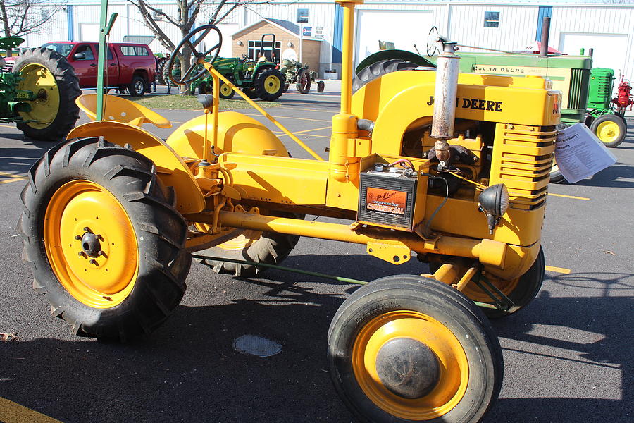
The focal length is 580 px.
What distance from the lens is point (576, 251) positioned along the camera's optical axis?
590cm

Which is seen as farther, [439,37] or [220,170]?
[220,170]

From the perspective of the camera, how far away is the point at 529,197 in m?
3.19

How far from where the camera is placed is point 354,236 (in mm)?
3441

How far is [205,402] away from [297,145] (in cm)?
869

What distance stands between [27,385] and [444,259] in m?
2.54

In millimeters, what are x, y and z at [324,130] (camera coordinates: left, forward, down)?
(-188, 14664, -2073)

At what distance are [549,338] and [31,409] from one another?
327cm

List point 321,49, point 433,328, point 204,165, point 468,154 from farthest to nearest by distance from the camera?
point 321,49 → point 204,165 → point 468,154 → point 433,328

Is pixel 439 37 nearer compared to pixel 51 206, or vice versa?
pixel 439 37

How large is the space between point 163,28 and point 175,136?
148 ft

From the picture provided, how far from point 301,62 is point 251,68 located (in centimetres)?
1919

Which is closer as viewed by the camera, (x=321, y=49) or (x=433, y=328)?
(x=433, y=328)

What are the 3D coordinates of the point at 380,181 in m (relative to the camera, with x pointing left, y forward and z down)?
(-0.35, 3.17, -0.16)

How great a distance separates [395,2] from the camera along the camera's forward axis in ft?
120

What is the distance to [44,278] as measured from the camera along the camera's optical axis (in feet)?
12.3

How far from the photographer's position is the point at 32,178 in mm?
3678

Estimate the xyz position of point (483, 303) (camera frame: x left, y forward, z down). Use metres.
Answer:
(-1.13, 3.91, 0.62)

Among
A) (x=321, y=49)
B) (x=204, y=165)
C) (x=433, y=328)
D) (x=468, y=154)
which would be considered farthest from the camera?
(x=321, y=49)

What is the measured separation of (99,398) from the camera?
10.1ft

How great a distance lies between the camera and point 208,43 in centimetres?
4250

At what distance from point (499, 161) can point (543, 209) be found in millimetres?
480

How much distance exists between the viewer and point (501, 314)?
4141mm
